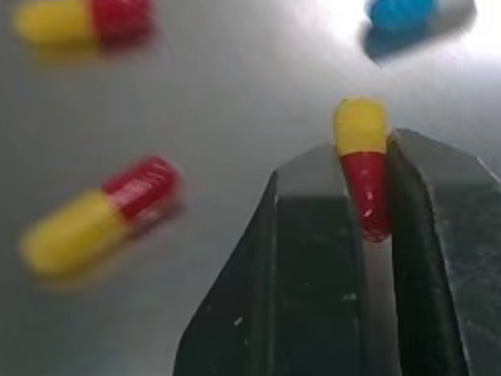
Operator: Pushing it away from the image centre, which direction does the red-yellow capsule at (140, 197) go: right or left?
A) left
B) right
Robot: A
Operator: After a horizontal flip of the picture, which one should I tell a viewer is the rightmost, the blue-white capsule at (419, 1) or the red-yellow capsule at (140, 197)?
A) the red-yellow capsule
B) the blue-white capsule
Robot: A
